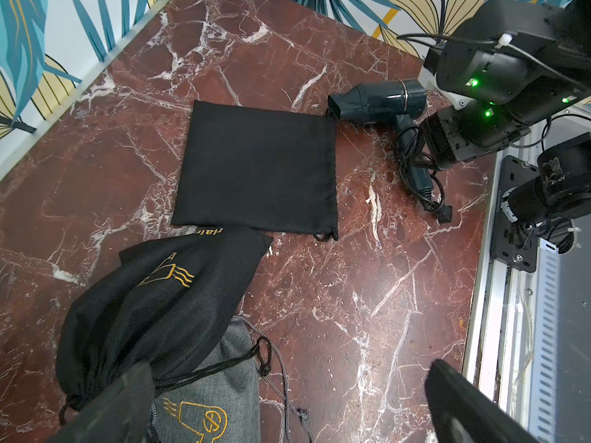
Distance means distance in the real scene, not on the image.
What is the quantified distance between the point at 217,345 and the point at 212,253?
0.091 metres

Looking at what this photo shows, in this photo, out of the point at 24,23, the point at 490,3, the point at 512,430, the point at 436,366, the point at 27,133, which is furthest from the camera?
the point at 27,133

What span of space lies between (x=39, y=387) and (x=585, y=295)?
0.783 metres

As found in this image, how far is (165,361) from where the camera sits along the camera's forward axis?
223 millimetres

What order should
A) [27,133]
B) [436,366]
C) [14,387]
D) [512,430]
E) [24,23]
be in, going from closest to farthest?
[512,430] < [436,366] < [14,387] < [24,23] < [27,133]

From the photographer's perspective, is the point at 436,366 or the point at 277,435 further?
the point at 277,435

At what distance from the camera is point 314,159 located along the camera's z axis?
0.476 meters

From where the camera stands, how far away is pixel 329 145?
489 millimetres

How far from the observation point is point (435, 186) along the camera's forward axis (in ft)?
1.630

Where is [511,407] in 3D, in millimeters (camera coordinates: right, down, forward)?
(294, 237, 395)

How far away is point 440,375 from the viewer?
0.089m

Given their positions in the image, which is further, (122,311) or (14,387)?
(14,387)

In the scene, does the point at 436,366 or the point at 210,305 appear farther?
the point at 210,305

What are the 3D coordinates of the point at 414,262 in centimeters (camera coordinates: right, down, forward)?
(18.7, 6.0, 44.6)

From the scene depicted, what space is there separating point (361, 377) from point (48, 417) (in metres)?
0.376

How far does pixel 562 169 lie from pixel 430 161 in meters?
0.169

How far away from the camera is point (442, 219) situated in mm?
464

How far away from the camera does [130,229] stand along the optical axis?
1.309ft

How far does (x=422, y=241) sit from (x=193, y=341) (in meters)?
0.371

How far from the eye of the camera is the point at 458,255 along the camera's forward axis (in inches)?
18.14

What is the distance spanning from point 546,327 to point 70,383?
594 mm

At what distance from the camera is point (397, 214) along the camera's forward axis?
1.539 ft

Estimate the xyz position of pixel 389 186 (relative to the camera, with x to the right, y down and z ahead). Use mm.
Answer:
(161, -58, 484)
